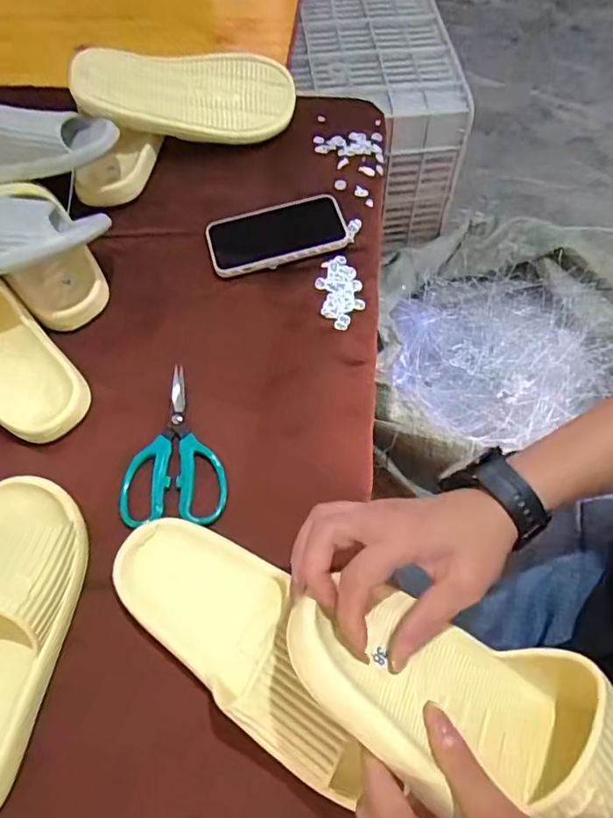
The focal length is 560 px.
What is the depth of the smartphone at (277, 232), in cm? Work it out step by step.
Edges: (209, 254), (345, 220)
Physical size parallel to the image plane ≈ 15.2 cm
Apparent size = sqrt((345 - 209)^2 + (254 - 220)^2) = 140 px
Distance from the camera = focal length * physical size / apparent size = 560 * 15.2 / 140 = 60.8 cm
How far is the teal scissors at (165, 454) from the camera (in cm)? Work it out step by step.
Edges: (179, 365), (180, 518)
Physical size parallel to the image plane ≈ 13.9 cm
Apparent size = sqrt((180 - 179)^2 + (518 - 365)^2) = 153 px
Distance from the camera = focal length * physical size / apparent size = 560 * 13.9 / 153 = 50.9 cm
